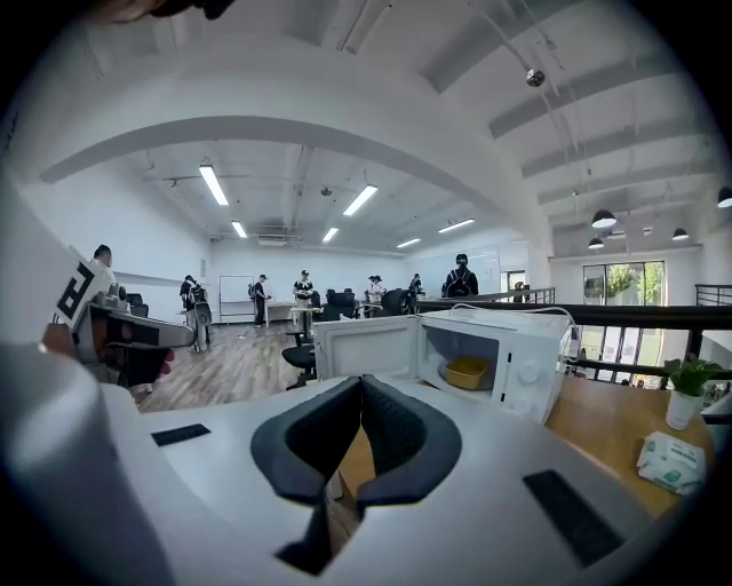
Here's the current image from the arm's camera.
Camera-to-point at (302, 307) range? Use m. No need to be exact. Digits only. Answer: 3.9
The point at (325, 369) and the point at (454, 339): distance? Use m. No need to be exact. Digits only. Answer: 0.6
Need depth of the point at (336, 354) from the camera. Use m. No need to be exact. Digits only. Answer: 0.5
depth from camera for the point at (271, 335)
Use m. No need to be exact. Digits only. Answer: 4.1
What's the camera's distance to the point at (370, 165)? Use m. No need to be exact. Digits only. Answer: 3.1
